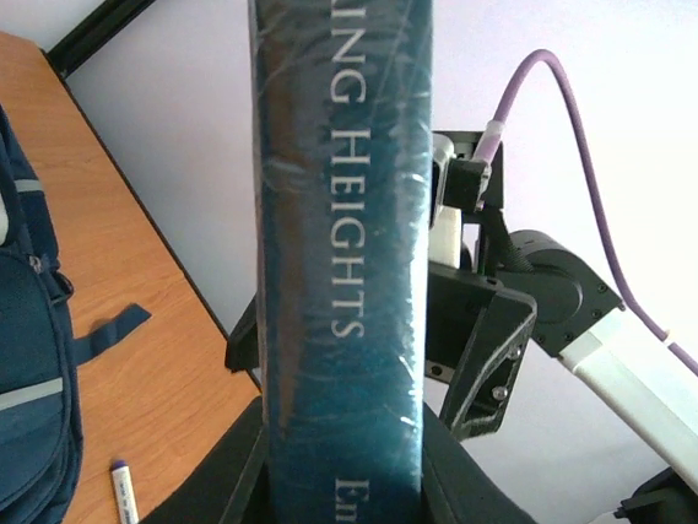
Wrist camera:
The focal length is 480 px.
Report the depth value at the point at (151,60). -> 700 mm
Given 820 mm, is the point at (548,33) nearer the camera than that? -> yes
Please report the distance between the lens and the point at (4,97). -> 526 mm
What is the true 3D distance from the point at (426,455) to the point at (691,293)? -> 690 mm
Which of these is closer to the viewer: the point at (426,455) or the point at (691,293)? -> the point at (426,455)
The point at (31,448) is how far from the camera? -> 296 mm
